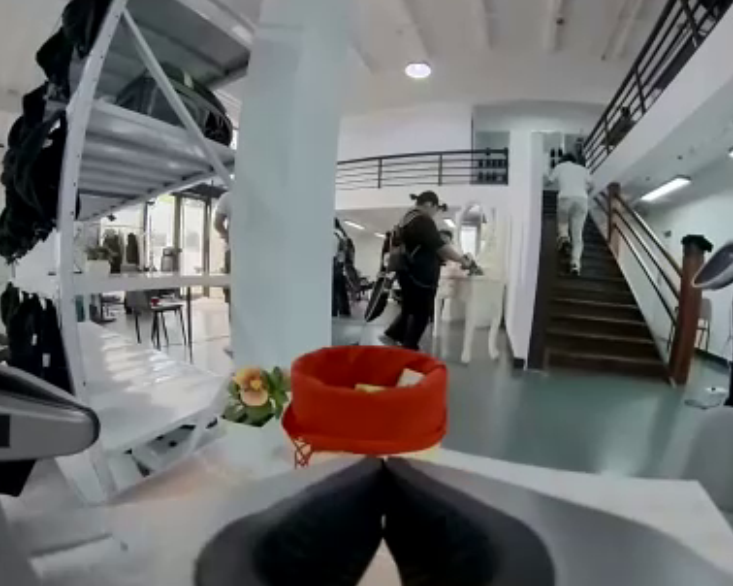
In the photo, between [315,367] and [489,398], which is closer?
[315,367]

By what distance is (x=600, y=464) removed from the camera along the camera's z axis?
100.3 centimetres

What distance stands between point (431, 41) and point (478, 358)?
6.075m

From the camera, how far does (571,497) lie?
0.292 m

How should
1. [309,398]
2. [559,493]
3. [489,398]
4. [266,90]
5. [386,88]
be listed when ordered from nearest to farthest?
[309,398]
[559,493]
[266,90]
[489,398]
[386,88]

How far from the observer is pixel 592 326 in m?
2.511

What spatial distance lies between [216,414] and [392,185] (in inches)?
231.76

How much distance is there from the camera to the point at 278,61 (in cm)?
73.2

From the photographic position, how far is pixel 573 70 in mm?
4107

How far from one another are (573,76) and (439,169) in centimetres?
329.9

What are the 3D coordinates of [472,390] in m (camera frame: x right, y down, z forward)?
(0.738, 0.685, 1.898)

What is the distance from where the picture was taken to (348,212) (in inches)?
247.04

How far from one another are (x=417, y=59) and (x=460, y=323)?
5111 millimetres

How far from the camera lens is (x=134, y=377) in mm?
986

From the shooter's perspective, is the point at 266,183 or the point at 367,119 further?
the point at 367,119

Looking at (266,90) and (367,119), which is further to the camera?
(367,119)

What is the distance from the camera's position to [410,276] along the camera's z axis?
99.08 inches

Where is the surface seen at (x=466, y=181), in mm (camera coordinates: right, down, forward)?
(2004, -2300, 5596)

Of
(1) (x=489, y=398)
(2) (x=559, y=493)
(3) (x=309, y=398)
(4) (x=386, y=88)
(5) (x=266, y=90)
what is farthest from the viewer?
(4) (x=386, y=88)

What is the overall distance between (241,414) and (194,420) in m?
0.598

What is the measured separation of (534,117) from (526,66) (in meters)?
1.021

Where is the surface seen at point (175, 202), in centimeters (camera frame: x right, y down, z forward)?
(-349.8, -167.8, 481.7)

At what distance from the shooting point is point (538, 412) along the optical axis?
5.110 feet
